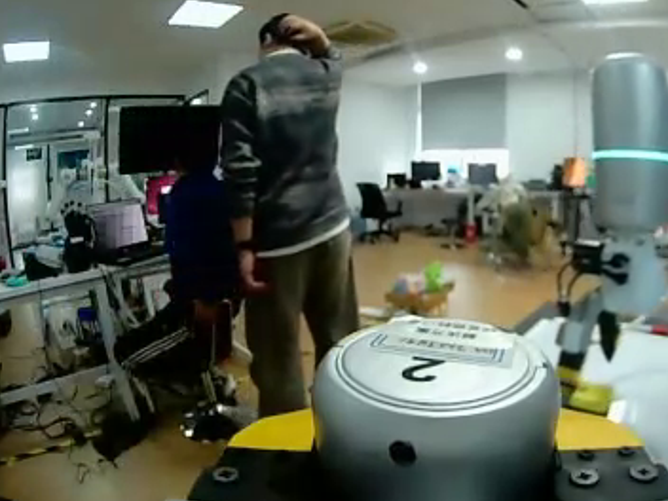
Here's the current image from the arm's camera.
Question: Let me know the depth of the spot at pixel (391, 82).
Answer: 5.69 m.

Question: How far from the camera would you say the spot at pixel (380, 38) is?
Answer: 4.18 m.

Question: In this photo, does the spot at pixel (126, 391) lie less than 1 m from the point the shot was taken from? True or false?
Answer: False.

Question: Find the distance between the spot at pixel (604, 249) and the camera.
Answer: 0.35 m.

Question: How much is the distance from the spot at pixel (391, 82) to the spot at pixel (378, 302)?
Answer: 3.87 m.

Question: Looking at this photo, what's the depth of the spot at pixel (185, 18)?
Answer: 3.20 m.

